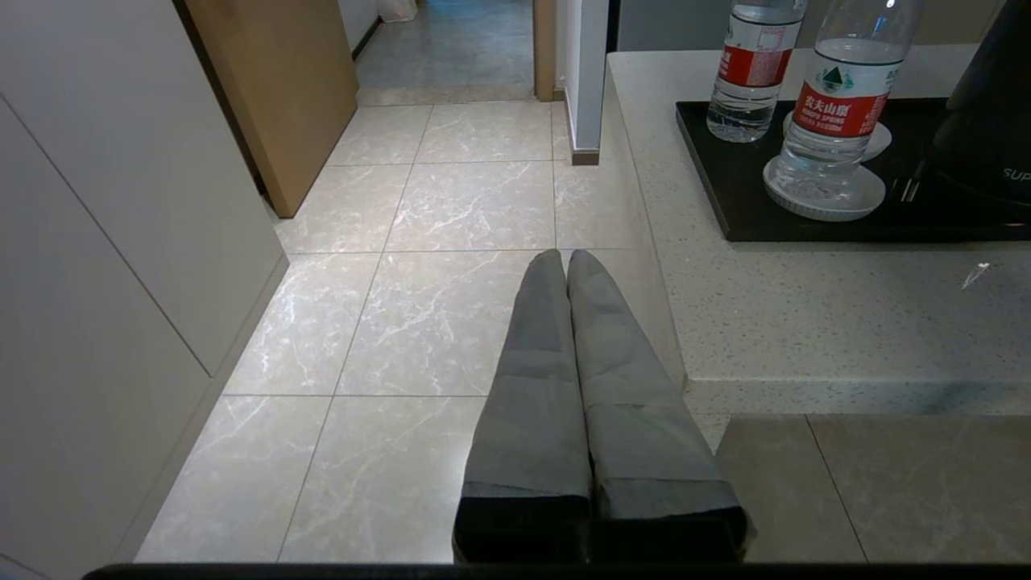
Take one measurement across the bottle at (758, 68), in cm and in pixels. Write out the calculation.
Actual size ≈ 6.0 cm
Opposite edges: (721, 60), (783, 74)
Apparent size = √((783 − 721)² + (74 − 60)²) = 64 px
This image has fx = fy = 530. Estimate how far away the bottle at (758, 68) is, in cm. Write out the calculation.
Depth = focal length × actual size / apparent size = 530 × 6.0 / 64 = 49.7 cm
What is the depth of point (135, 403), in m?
1.101
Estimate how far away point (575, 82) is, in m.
2.149
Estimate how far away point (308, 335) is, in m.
1.578
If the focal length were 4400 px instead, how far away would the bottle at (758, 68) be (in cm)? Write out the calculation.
Depth = focal length × actual size / apparent size = 4400 × 6.0 / 64 = 412.5 cm
